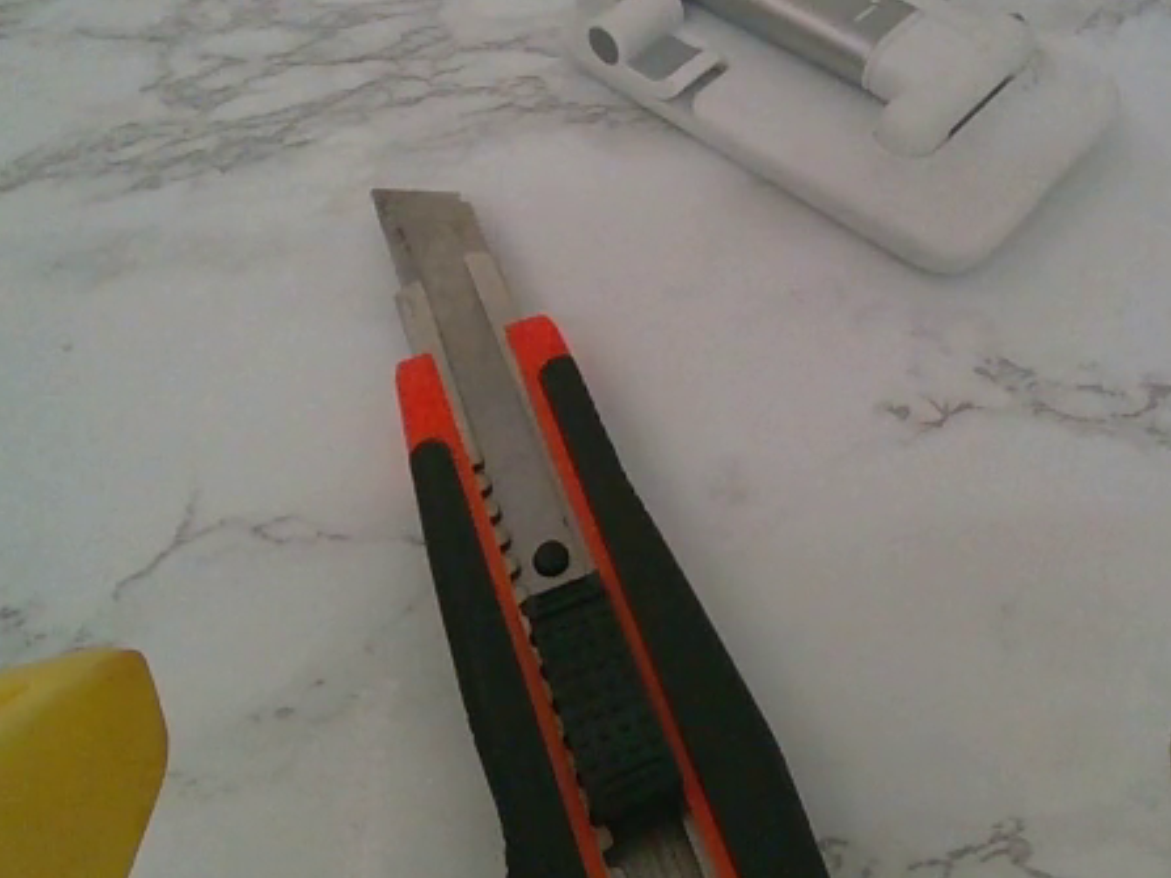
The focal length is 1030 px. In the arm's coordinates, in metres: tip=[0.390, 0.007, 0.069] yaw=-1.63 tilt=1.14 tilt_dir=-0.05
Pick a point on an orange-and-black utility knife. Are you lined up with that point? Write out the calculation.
Orange-and-black utility knife: pixel (585, 648)
Going straight down, the gripper lands at: (677, 833)
Error right in the image ≈ -0.012 m
Error up in the image ≈ 0.022 m
Image right, in the arm's axes = (cos(yaw), sin(yaw)) = (cos(-1.63), sin(-1.63)) = (-0.059, -0.998)
Image up, in the arm's axes = (-sin(yaw), cos(yaw)) = (0.998, -0.059)
Move = error right · image right + error up · image up = -0.012 · (-0.059, -0.998) + 0.022 · (0.998, -0.059) = (0.023, 0.011) m
New position = tip + move = (0.390, 0.007) + (0.023, 0.011) = (0.413, 0.018) m
Length of the move = √(0.023² + 0.011²) = 0.025 m
Lined up (within 0.02 m)? 0.025 ≥ 0.02, so no
